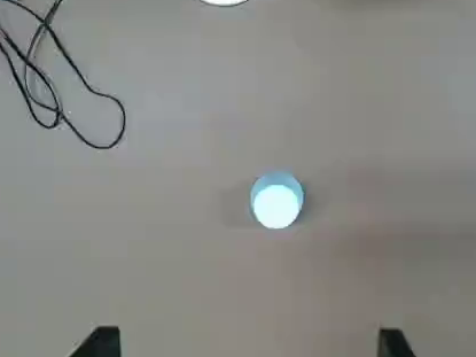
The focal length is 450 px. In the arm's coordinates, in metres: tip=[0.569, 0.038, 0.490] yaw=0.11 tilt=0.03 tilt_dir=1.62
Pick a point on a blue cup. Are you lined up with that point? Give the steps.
Blue cup: at (275, 200)
Where the gripper would land: (274, 200)
Gap right in the picture ≈ 0.001 m
Gap up in the picture ≈ 0.001 m
Picture right, in the arm's axes = (cos(yaw), sin(yaw)) = (cos(0.11), sin(0.11)) = (0.994, 0.110)
Picture up, in the arm's axes = (-sin(yaw), cos(yaw)) = (-0.110, 0.994)
Move = gap right × picture right + gap up × picture up = 0.001 × (0.994, 0.110) + 0.001 × (-0.110, 0.994) = (0.001, 0.001) m
New position = tip + move = (0.569, 0.038) + (0.001, 0.001) = (0.570, 0.039) m
Distance to move = √(0.001² + 0.001²) = 0.001 m
Lined up (within 0.02 m)? 0.001 < 0.02, so yes
